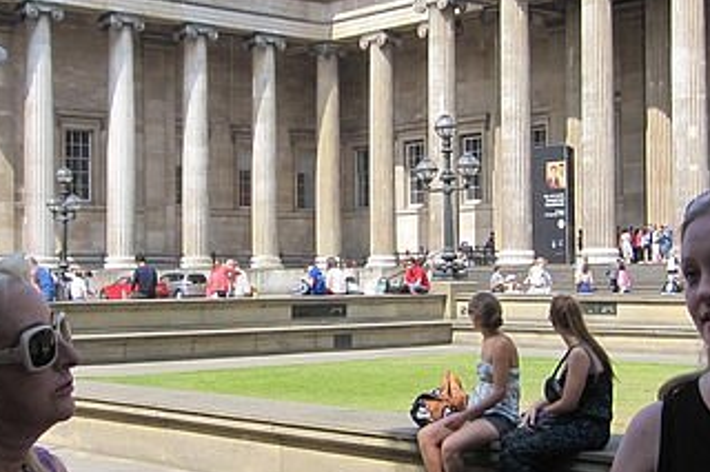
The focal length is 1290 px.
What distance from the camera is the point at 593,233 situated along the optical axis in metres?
42.5

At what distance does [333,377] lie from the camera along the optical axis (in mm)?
19116

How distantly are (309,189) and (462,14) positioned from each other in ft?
41.3

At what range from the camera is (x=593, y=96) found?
42.7 m

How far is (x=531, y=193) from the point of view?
43.1 meters

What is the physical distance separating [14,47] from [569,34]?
813 inches

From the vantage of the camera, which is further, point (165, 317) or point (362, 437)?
point (165, 317)

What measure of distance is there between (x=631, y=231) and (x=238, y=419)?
32.2 meters

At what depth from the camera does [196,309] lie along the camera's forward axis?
26.1 metres

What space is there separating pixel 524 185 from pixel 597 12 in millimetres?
6157

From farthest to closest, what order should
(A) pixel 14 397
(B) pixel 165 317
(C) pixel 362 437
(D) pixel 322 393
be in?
(B) pixel 165 317
(D) pixel 322 393
(C) pixel 362 437
(A) pixel 14 397

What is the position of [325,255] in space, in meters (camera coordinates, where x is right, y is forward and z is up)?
(-1.26, 54.37, -0.85)

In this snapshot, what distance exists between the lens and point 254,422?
36.7 feet

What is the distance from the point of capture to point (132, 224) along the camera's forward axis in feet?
164

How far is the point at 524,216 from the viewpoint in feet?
145

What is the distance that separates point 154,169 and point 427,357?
32.1 metres

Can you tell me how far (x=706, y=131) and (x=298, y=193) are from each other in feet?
71.8

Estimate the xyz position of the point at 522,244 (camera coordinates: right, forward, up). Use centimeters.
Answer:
(569, 4399, -31)

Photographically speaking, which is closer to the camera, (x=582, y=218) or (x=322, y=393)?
(x=322, y=393)

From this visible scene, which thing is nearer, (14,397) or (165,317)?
(14,397)

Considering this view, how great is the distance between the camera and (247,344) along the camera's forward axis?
25337 mm

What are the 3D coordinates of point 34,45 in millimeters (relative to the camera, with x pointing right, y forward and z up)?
(-11519, 47082, 6825)

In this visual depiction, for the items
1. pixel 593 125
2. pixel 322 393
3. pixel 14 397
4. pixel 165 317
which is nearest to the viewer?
pixel 14 397
